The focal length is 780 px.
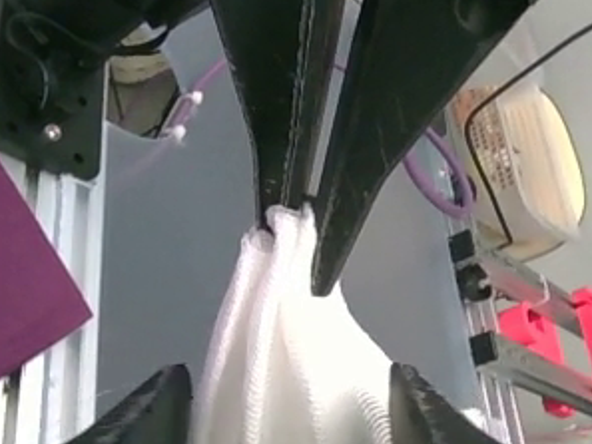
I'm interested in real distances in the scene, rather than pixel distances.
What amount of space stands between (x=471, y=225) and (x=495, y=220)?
79mm

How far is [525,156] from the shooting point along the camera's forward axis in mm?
1416

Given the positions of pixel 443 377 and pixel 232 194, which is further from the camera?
pixel 443 377

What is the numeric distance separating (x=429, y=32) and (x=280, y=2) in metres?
0.019

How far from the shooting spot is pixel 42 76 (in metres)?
0.440

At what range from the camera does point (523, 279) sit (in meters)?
0.856

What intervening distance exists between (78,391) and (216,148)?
0.223 meters

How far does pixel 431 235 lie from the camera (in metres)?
0.775

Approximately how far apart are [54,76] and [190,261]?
0.437 ft

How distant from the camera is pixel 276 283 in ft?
0.442

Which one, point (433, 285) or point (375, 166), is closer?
point (375, 166)

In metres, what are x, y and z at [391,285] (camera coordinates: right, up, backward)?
(0.083, -0.055, -0.668)

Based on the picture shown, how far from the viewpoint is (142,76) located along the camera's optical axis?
0.520 meters

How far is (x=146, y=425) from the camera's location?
115 mm

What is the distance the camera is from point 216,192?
53.1cm

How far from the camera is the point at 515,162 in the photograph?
1.370 meters

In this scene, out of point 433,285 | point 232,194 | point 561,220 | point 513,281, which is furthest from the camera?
point 561,220

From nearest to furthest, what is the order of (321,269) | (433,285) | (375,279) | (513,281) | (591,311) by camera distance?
(321,269), (375,279), (433,285), (513,281), (591,311)

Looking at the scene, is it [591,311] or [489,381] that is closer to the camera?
[489,381]

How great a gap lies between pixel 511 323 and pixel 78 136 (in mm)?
546

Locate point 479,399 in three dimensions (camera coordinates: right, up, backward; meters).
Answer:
(0.170, -0.164, -0.706)

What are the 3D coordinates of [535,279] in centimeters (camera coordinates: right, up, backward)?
(27.7, -6.7, -88.6)

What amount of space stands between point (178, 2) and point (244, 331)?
298 millimetres
